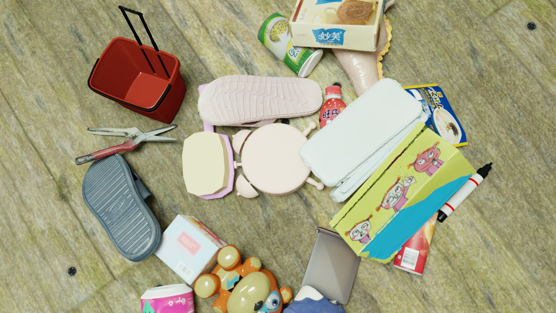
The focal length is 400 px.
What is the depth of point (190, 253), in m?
0.67
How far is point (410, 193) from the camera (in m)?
0.60
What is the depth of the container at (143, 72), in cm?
71.5
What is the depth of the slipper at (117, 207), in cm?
72.8
